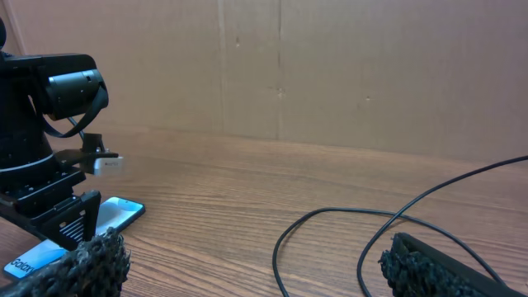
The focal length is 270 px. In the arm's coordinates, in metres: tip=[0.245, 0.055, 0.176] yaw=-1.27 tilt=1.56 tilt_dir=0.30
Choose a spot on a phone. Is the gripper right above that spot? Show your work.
Phone: at (120, 210)
Spot straight below the gripper: below the image
Gap right in the image ~ -0.219 m
Gap up in the image ~ 0.251 m
Image right, in the arm's axes = (cos(yaw), sin(yaw)) = (cos(-1.27), sin(-1.27)) = (0.296, -0.955)
Image up, in the arm's axes = (-sin(yaw), cos(yaw)) = (0.955, 0.296)
Move = gap right * image right + gap up * image up = -0.219 * (0.296, -0.955) + 0.251 * (0.955, 0.296) = (0.175, 0.283) m
Goal = tip + move = (0.245, 0.055) + (0.175, 0.283) = (0.420, 0.338) m
Distance to move = sqrt(0.175**2 + 0.283**2) = 0.333 m
Lined up (within 0.02 m)? 0.333 >= 0.02, so no
